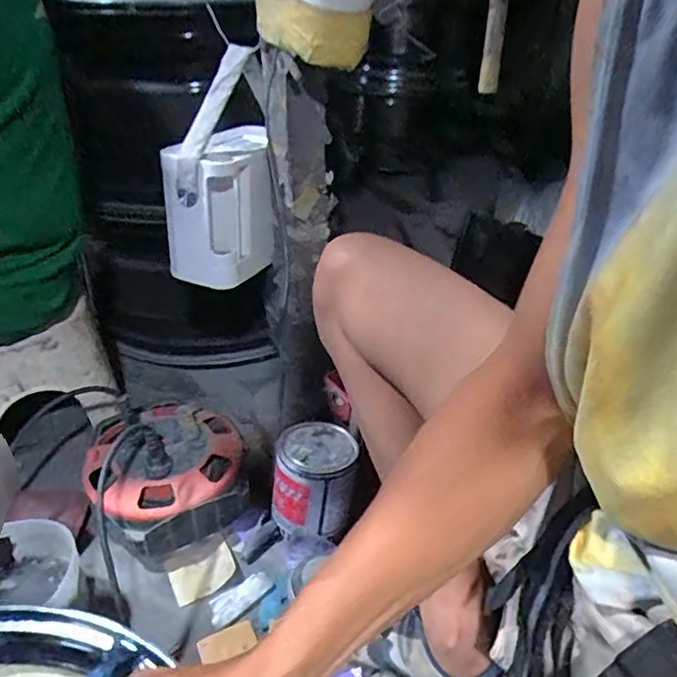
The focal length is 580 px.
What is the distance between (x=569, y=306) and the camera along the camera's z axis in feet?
1.001

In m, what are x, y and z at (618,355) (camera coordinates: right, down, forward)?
(0.123, 0.007, 0.255)

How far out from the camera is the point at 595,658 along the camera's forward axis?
365 mm

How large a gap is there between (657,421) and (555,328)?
7.8 cm

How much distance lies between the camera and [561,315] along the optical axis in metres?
0.309

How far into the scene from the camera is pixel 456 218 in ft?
4.849

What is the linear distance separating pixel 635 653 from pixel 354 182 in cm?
115.4

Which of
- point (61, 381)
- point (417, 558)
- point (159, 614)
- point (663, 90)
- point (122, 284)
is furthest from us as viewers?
point (122, 284)

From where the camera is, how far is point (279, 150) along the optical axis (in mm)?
673

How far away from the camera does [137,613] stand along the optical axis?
64.1 cm

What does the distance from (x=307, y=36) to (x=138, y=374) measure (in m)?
0.654

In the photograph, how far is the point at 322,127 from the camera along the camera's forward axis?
2.198ft

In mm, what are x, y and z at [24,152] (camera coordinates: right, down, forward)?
(-332, -197, 612)

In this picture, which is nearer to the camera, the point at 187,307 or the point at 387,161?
the point at 187,307

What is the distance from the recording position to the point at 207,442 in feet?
2.546

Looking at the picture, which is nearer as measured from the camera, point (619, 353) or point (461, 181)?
point (619, 353)

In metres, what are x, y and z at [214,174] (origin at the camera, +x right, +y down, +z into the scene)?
(-0.137, -0.180, 0.637)

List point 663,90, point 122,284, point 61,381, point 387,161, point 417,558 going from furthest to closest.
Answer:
1. point 387,161
2. point 122,284
3. point 61,381
4. point 417,558
5. point 663,90

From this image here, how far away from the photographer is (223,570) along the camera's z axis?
69.3 cm

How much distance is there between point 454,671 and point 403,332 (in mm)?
332

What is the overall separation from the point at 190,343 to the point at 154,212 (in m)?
0.268

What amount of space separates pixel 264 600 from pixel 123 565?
0.638 ft

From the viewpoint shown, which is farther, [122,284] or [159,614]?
[122,284]
